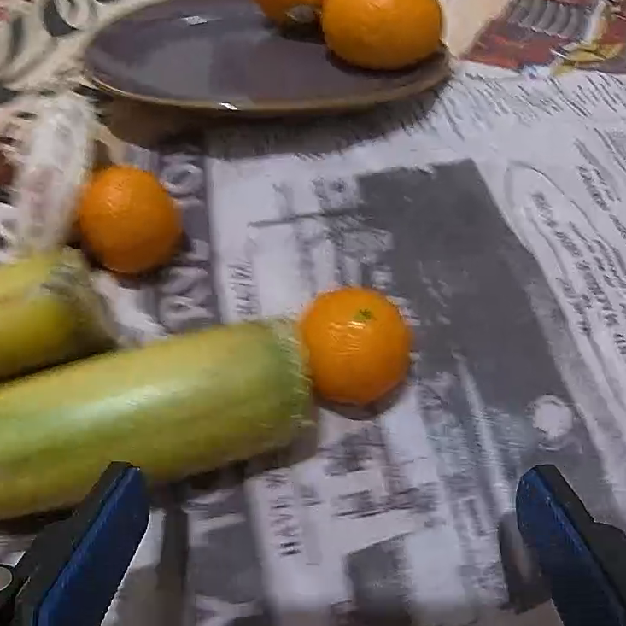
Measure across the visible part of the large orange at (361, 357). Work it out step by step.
True size ≈ 3.3 cm
Edge pixels: (344, 288), (372, 402)
Apparent size = √((372 − 344)² + (402 − 288)²) = 117 px
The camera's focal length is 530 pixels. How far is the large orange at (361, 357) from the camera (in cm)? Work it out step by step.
Depth = focal length × true size ÷ apparent size = 530 × 3.3 ÷ 117 = 14.9 cm
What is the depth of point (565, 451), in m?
0.142
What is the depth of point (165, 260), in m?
0.172
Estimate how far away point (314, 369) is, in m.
0.147
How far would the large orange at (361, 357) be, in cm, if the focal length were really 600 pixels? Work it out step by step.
Depth = focal length × true size ÷ apparent size = 600 × 3.3 ÷ 117 = 16.9 cm
